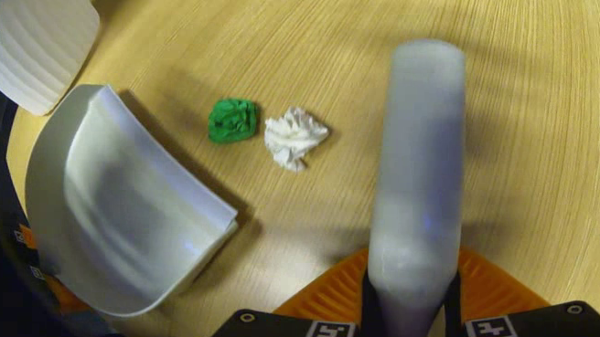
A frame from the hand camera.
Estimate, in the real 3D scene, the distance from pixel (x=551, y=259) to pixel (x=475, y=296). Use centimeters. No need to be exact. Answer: around 10 cm
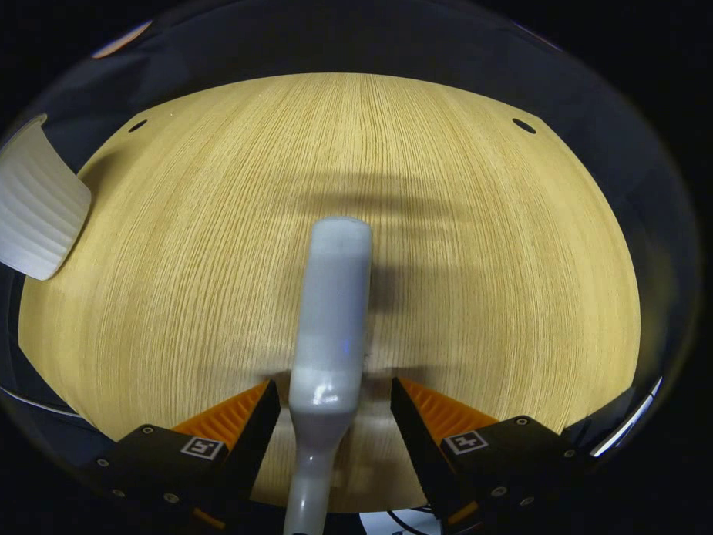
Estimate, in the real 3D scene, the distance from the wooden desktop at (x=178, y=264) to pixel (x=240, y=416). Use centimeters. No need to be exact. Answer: around 15 cm
